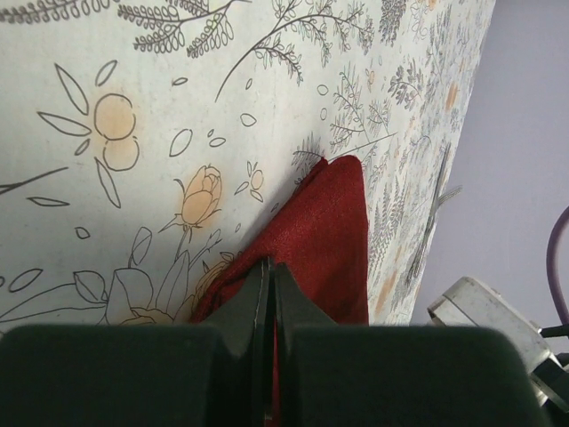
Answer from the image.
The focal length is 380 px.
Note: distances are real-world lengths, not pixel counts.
distance between the spot at (33, 127) and the spot at (123, 60)	2.4 cm
the spot at (22, 179) distance from lens	6.9 cm
range to the spot at (123, 60)	8.1 cm
Euclidean distance the spot at (107, 49) to the spot at (22, 179)	3.1 cm
